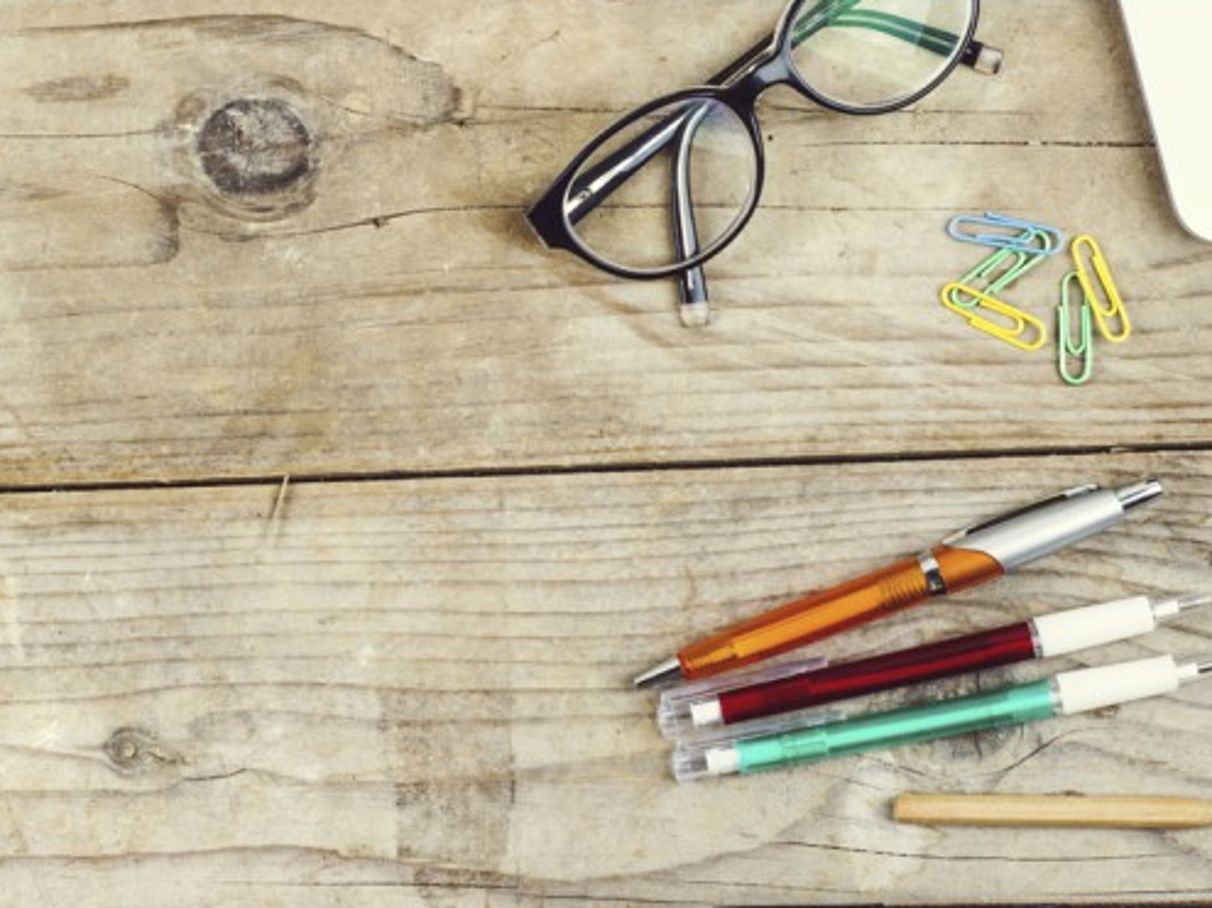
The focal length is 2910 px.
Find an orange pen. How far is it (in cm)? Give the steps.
Position in the image: (909, 578)
Edge pixels: (637, 684), (1156, 485)
Span in the image = √((1156 − 637)² + (684 − 485)²) = 556 px
Real span ≈ 13.8 cm
Distance = focal length × real span / span in the image = 2910 × 13.8 / 556 = 72.2 cm
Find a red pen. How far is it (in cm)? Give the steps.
Position in the image: (914, 664)
Edge pixels: (659, 710), (1205, 605)
Span in the image = √((1205 − 659)² + (710 − 605)²) = 556 px
Real span ≈ 13.8 cm
Distance = focal length × real span / span in the image = 2910 × 13.8 / 556 = 72.2 cm
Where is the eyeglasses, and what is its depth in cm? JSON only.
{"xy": [713, 126], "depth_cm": 73.8}
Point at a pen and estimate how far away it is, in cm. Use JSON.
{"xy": [946, 718], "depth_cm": 72.1}
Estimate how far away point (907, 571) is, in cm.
72.5
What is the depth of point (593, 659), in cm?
73.3
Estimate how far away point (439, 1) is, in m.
0.75
